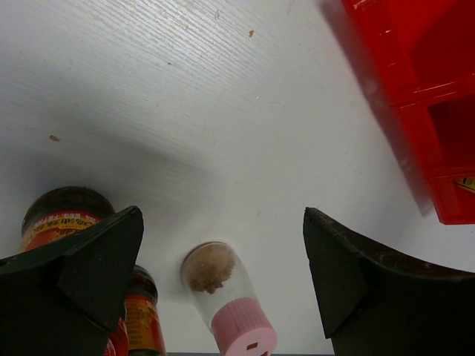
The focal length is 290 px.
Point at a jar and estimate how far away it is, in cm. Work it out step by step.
Position in the image: (215, 277)
Endpoints: (201, 316), (253, 290)
Apparent span = sqrt((253 - 201)**2 + (316 - 290)**2) = 58 px
Actual span ~ 5.1 cm
Distance from the camera = focal length * actual span / apparent span = 290 * 5.1 / 58 = 25.5 cm
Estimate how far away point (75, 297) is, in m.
0.088
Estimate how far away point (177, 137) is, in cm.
24.8
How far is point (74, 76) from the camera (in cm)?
20.2
